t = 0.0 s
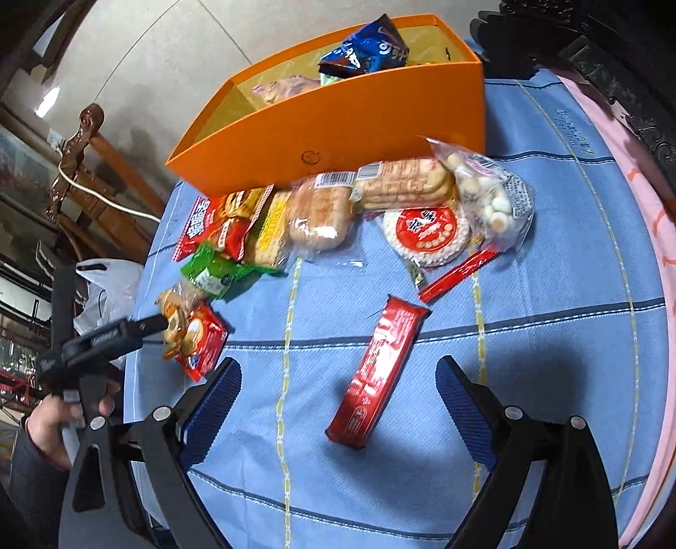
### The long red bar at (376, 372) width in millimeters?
30 mm

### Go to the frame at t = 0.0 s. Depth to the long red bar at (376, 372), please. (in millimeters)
173 mm

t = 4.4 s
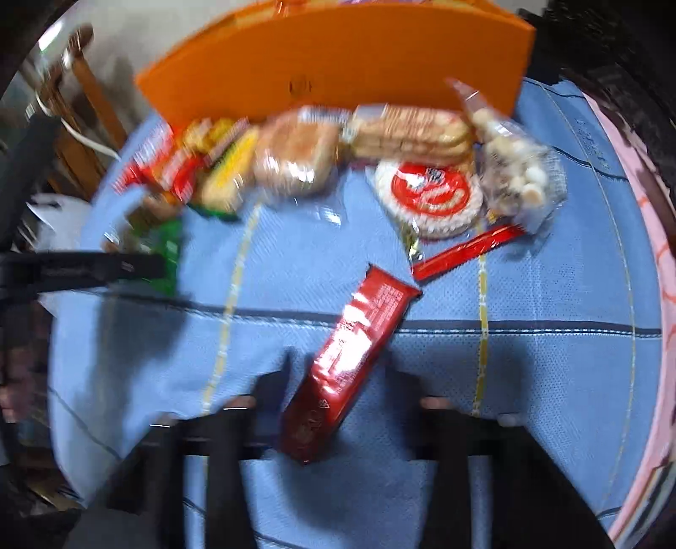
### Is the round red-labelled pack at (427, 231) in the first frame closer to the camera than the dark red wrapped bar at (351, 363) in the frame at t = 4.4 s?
no

